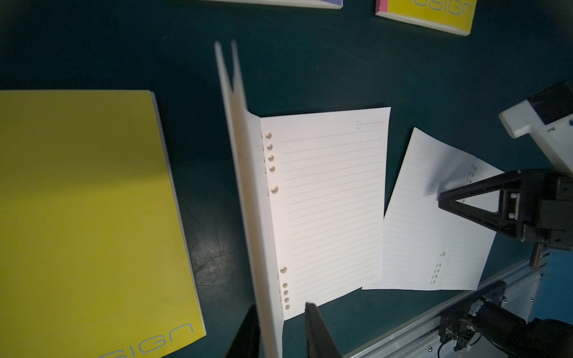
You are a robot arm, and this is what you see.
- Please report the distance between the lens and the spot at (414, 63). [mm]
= 226
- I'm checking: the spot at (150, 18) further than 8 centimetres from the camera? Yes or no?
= Yes
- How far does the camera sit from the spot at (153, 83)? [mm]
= 149
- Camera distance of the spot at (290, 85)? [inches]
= 7.2
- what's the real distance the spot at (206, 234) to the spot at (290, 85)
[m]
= 0.149
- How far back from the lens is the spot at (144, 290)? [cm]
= 17.6
